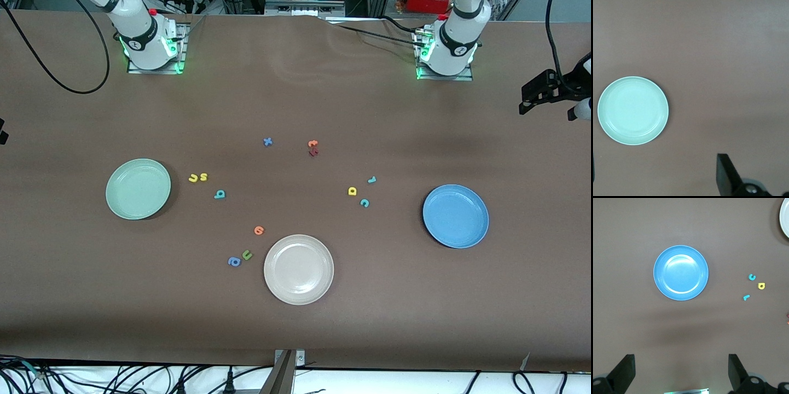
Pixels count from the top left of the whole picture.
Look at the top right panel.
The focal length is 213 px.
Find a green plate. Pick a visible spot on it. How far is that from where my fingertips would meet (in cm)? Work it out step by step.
Where the fingertips would meet: at (656, 158), depth ≈ 16.4 cm
Green plate: at (633, 111), depth ≈ 61.7 cm
Forward = object depth − fingertip depth = 61.7 − 16.4 = 45.3 cm
Right of the fingertips ≈ -9.9 cm
Down from the fingertips ≈ 2.8 cm
Total distance = √(forward² + right² + down²) = √(45.3² + (-9.9)² + 2.8²) = 46.5 cm
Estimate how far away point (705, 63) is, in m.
0.616
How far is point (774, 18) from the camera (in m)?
0.612
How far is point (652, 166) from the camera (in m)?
0.641
